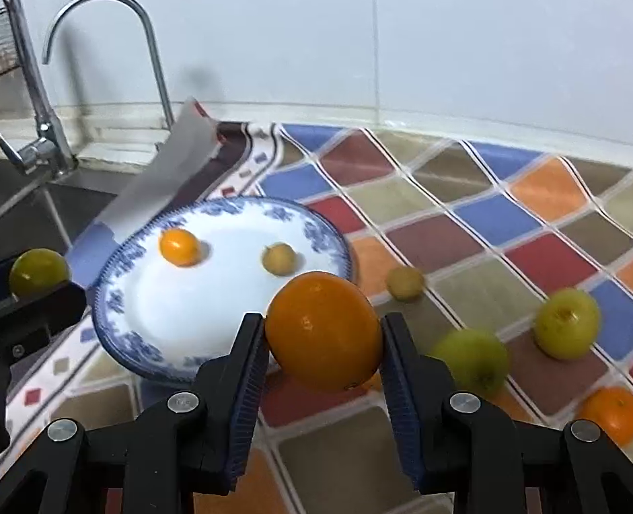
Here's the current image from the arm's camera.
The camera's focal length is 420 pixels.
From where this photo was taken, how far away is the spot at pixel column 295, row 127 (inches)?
18.3
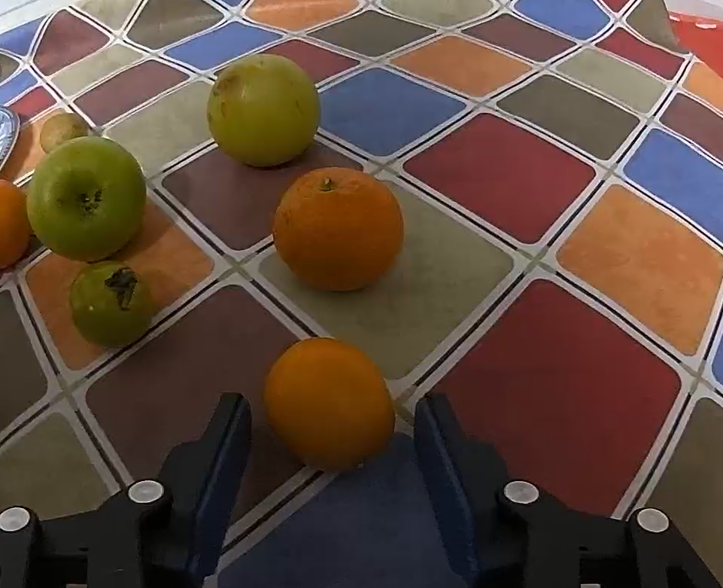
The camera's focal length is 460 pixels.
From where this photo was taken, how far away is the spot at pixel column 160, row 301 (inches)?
6.1
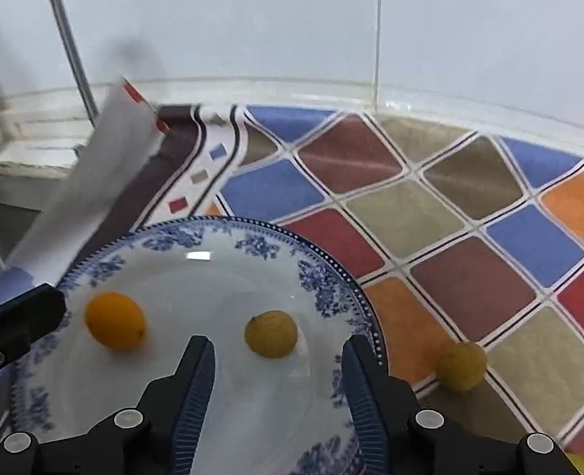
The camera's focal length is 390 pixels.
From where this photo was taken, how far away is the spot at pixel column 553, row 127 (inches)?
10.8
